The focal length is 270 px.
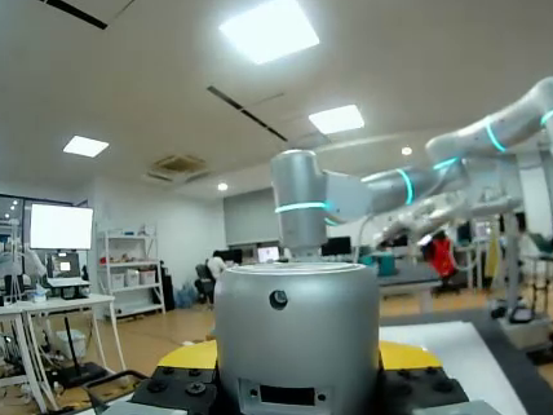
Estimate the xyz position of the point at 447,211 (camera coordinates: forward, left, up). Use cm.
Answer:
(139.6, -100.7, -1.0)

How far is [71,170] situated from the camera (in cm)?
377.5

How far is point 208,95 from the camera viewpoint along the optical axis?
8.745 ft

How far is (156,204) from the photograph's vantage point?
206.27 inches

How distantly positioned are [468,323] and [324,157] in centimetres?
417.4

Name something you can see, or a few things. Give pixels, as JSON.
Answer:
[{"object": "probe", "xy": [296, 385]}]

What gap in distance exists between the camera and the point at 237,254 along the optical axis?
5678mm

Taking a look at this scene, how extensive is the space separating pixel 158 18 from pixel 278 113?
6.229 feet

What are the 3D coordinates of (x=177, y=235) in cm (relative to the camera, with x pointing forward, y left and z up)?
(548.3, 208.5, -57.0)

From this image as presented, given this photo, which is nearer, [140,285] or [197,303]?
[140,285]

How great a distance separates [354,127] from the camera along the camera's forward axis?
11.870 feet

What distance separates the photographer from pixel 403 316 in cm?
72.6

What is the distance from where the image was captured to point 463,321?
555 mm

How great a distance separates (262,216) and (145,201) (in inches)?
96.48

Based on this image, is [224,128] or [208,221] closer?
[224,128]

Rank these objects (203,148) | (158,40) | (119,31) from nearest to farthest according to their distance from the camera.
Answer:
(119,31), (158,40), (203,148)

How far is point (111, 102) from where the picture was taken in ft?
7.951

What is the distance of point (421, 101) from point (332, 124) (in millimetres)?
1232
